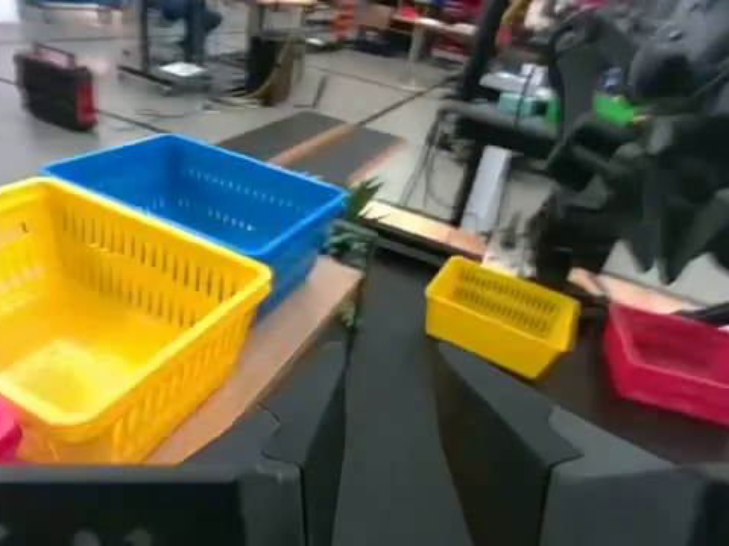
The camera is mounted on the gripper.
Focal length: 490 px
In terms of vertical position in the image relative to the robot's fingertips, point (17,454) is further down.
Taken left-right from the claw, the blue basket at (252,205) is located 3.1 inches to the left.
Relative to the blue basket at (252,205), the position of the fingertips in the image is lower.
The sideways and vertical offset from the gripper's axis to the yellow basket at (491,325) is 5.5 inches to the right and 6.6 inches down.
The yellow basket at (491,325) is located 17.0 inches from the end effector's fingertips.
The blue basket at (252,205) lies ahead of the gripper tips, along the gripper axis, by 10.0 inches.
